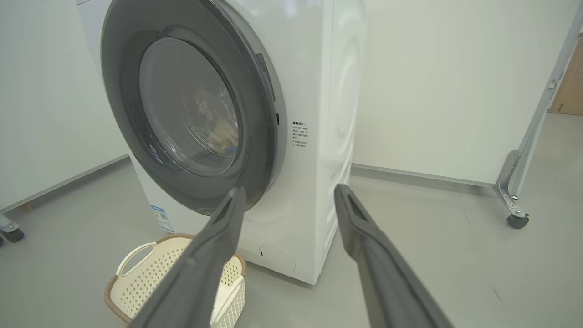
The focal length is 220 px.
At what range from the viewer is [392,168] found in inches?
41.70

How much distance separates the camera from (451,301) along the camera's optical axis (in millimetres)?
576

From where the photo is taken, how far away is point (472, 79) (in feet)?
2.67

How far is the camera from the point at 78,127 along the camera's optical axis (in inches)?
44.99

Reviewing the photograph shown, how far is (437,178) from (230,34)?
1062 millimetres

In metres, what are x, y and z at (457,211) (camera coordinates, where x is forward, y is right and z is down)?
(0.899, 0.677, 0.203)

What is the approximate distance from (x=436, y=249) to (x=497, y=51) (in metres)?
0.71

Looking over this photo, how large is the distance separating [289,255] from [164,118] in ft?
1.58

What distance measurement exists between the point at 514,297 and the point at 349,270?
17.31 inches

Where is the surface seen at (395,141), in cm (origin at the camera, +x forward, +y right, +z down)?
(100.1, 46.8, -8.9)

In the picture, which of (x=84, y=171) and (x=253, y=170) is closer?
(x=253, y=170)

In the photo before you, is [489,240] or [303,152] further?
[489,240]

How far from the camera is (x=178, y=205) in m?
0.69

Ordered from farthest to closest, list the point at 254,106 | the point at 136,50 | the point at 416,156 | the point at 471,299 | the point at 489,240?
1. the point at 416,156
2. the point at 489,240
3. the point at 471,299
4. the point at 136,50
5. the point at 254,106

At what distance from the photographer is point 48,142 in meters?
1.03

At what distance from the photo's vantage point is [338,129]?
1.656ft

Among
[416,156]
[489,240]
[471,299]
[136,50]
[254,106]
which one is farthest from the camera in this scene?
[416,156]

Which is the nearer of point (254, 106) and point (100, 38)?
point (254, 106)

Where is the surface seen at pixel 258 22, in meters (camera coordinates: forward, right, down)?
(0.347, -0.048, -0.215)

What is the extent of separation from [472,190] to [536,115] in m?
0.39

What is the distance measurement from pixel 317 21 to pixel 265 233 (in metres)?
0.47

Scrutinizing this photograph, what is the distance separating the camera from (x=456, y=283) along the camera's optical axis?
24.48 inches

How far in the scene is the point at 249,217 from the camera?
57.1 cm
